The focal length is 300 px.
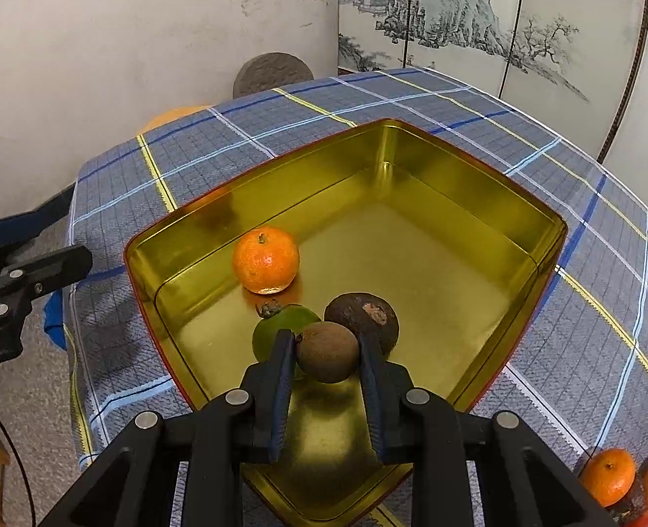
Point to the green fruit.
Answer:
(276, 324)

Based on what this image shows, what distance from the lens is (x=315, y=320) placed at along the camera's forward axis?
141 millimetres

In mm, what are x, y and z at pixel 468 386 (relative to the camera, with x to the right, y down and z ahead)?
(78, 67, 141)

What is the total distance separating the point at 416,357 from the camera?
0.517 feet

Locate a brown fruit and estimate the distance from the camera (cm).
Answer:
(327, 353), 10.3 cm

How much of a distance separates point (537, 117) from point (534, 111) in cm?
2.5

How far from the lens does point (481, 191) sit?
211mm

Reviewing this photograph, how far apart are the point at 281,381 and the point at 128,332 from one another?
0.438 feet

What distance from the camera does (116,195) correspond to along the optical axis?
257 mm

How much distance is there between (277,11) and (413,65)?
767 mm

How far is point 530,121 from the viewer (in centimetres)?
40.3

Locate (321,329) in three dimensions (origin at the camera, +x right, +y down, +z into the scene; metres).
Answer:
(-0.001, 0.024, 0.110)

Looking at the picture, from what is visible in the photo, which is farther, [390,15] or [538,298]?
[390,15]

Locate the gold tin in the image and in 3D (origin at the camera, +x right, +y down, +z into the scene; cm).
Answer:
(500,242), at (14.0, -1.6, 21.1)

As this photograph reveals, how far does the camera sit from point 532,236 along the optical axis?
191 millimetres

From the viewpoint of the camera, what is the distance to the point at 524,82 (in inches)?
28.07

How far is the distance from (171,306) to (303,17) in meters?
1.73

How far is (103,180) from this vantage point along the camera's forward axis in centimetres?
27.8

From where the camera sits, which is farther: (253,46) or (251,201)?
(253,46)

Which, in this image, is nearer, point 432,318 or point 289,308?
point 289,308
